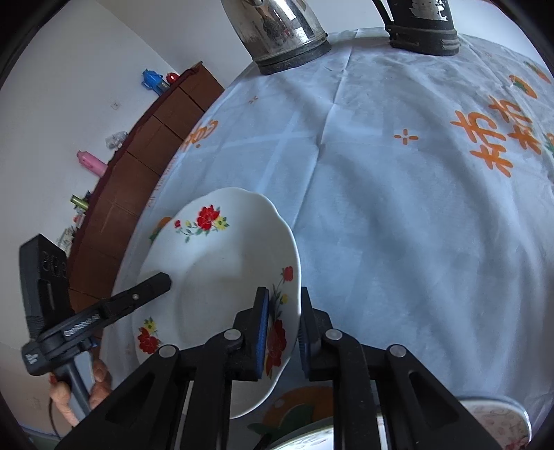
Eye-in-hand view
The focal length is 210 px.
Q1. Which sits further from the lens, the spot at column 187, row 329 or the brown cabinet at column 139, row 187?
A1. brown cabinet at column 139, row 187

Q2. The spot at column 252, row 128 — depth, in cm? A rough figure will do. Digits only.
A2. 25

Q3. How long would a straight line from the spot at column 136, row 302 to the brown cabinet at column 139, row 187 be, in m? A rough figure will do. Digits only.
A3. 1.75

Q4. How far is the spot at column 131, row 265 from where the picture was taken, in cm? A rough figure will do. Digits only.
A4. 27

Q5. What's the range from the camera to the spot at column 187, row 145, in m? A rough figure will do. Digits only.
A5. 0.33

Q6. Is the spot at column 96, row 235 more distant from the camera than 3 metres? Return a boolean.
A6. false

